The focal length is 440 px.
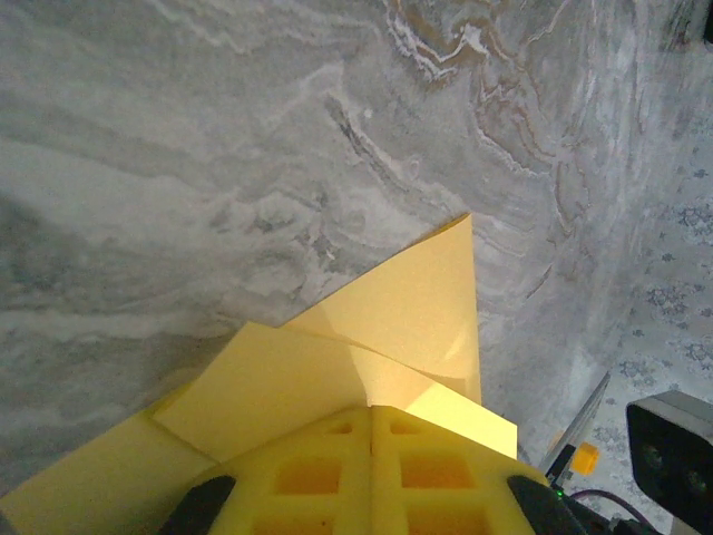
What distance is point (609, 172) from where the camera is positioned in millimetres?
207

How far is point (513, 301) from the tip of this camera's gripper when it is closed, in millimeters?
84

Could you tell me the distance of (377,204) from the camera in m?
0.076

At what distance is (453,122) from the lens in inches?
3.38

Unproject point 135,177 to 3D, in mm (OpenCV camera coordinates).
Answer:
(-23, -9, 44)

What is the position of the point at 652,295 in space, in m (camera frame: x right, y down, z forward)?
(0.419, 0.040, 0.625)

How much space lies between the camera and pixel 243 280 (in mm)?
59

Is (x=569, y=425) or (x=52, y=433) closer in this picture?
(x=52, y=433)

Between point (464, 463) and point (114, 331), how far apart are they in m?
0.054

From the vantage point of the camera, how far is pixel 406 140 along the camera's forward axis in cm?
7.6

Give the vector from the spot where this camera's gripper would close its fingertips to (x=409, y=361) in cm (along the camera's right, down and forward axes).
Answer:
(1.0, -1.4, 0.8)

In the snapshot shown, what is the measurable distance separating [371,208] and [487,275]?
63 mm

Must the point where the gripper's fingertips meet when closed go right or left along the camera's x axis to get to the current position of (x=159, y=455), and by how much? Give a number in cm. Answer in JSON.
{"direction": "left", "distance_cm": 2.7}

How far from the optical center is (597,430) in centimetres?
68.3

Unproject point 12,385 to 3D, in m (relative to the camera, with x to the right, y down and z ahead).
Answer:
(-0.033, 0.011, 0.041)

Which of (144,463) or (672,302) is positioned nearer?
(144,463)

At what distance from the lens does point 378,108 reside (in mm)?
68

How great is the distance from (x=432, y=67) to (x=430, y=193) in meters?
0.023

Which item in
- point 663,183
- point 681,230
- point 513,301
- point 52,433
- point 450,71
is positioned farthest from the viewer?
point 681,230

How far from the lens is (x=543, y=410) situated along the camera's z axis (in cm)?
28.4

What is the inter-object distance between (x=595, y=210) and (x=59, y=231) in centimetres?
22.1

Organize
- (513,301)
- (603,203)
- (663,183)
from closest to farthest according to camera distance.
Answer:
(513,301) < (603,203) < (663,183)

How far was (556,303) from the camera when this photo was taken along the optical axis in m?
0.210

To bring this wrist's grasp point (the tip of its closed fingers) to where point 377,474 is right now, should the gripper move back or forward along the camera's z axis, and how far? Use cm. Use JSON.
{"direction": "back", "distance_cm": 2.9}

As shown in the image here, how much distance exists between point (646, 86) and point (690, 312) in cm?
52.2

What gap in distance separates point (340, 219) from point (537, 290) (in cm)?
13.0

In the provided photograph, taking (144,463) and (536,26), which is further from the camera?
(536,26)
